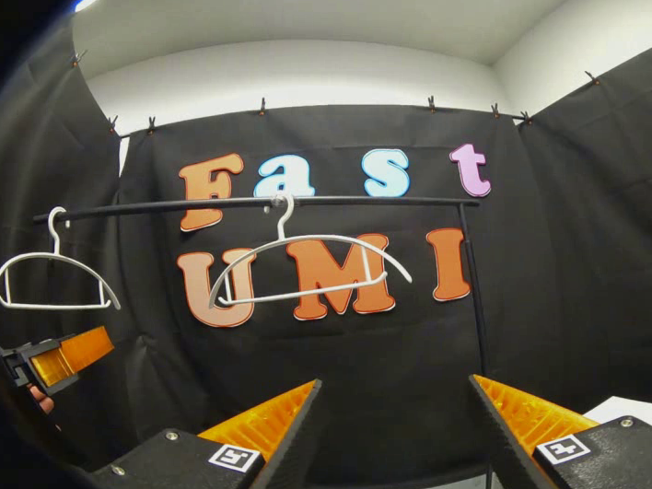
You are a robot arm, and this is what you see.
Input: Is distance camera to the spot at (211, 93) smaller than 30 inches?
Output: No.
Input: Does the camera see the spot at (484, 80) at a greater distance than the spot at (221, 242)?
Output: Yes.
Input: Find the depth of the spot at (454, 462). Report lengths in inches. Spell it out.
Output: Thirty-two inches.
Input: Which has more distance from the camera: the spot at (591, 110) or the spot at (534, 172)?
Output: The spot at (534, 172).
Input: please estimate depth for the spot at (182, 261)
Report lengths in inches. Spell it out.
Output: Forty-three inches.
Input: Tell me the distance between the spot at (182, 261) and the spot at (221, 242). Report lengths in inches. Spell it out.
Output: Eight inches.
Input: What's the straight distance from the spot at (534, 172) over to the spot at (484, 80) (inches)? Spell it out.
Output: Forty-nine inches.
